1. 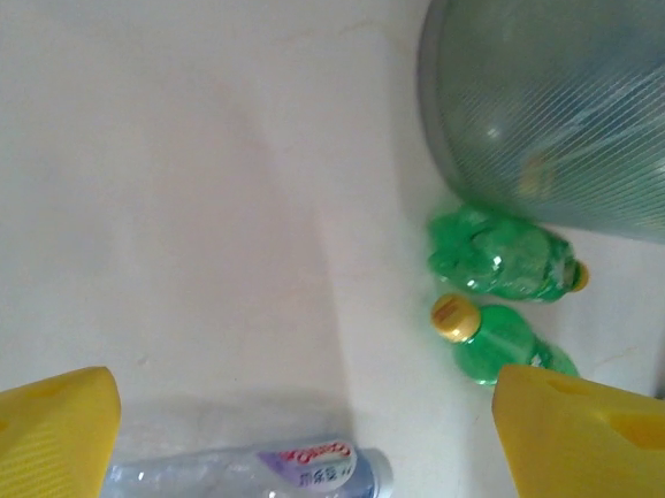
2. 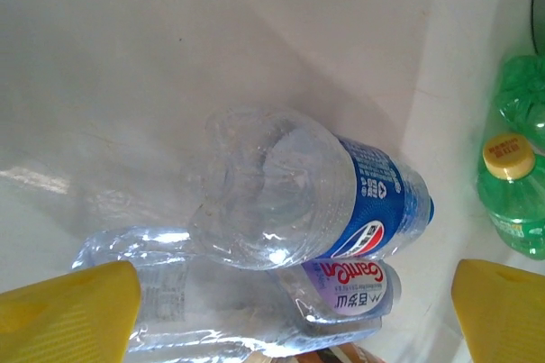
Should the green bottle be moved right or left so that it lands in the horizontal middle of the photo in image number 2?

left

